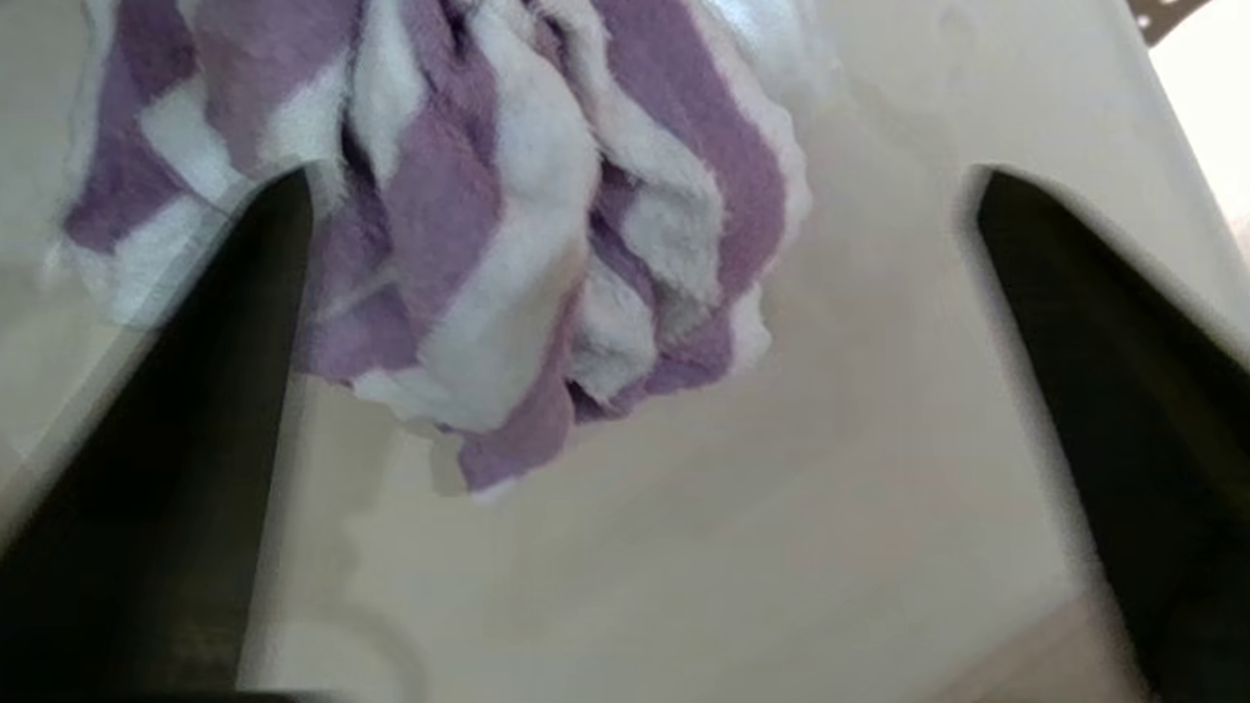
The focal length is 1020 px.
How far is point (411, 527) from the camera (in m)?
0.299
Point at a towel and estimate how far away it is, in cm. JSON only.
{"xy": [384, 10], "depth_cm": 19.8}
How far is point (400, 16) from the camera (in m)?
0.198
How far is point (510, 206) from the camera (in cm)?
21.0
